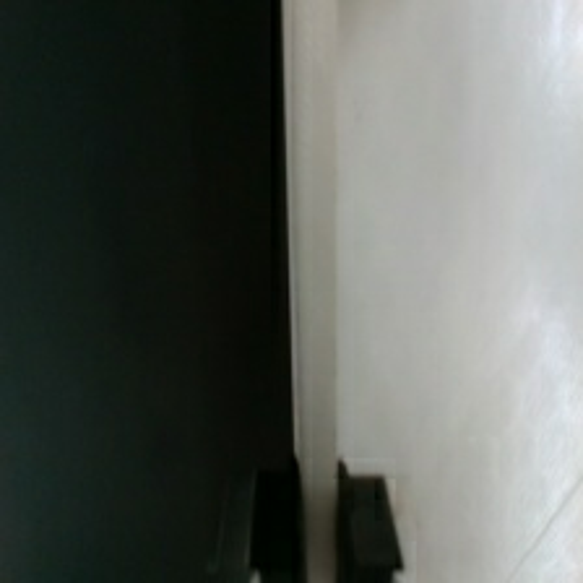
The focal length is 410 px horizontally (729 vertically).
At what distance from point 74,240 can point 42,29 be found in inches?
1.04

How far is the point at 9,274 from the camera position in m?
0.10

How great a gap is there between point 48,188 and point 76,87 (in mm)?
15

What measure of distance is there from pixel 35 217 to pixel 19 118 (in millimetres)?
13

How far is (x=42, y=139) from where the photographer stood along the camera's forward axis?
3.61 inches

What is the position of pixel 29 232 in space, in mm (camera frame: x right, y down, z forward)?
(-61, -7, 95)

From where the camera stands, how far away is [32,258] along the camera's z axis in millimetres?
96

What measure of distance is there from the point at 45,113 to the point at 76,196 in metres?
0.01

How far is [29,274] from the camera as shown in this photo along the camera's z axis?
9.7cm

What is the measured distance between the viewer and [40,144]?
92 mm

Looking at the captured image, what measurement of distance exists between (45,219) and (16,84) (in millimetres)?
17

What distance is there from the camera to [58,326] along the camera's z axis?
100 mm

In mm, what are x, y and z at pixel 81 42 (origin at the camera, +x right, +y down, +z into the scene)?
(-46, -29, 89)

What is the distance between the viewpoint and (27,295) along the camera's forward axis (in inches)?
3.85

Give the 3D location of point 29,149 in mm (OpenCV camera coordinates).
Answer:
(-59, -17, 92)

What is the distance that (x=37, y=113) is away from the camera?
0.09 m

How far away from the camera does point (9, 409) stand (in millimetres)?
103
